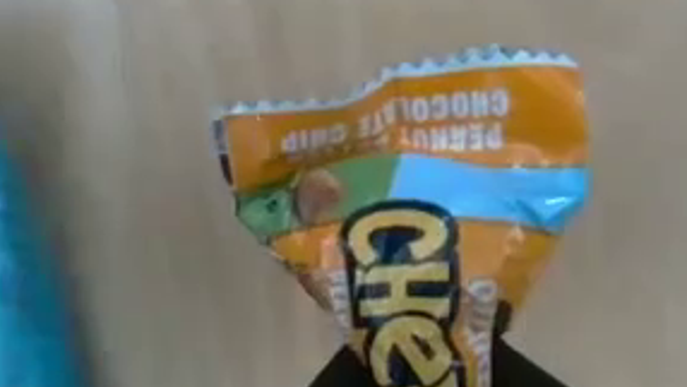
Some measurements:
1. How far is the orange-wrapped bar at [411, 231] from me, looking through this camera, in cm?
It's 7.9 cm away.
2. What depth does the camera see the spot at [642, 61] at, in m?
The camera is 0.125 m from the spot at [642, 61].
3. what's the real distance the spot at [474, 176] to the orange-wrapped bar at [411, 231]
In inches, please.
About 0.4 in.
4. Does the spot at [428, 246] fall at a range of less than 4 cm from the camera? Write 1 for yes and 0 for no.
0
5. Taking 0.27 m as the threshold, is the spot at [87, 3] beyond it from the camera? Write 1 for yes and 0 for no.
0
